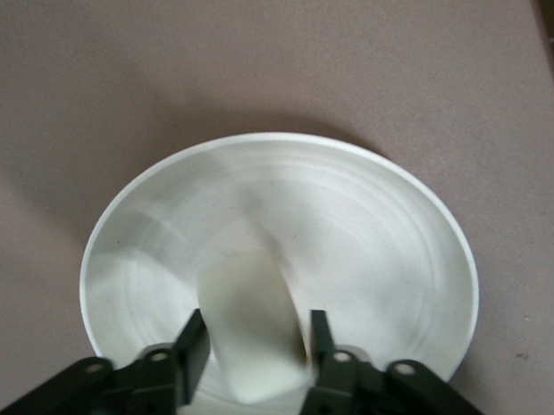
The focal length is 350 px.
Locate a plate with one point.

column 349, row 215

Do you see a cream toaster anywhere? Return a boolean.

false

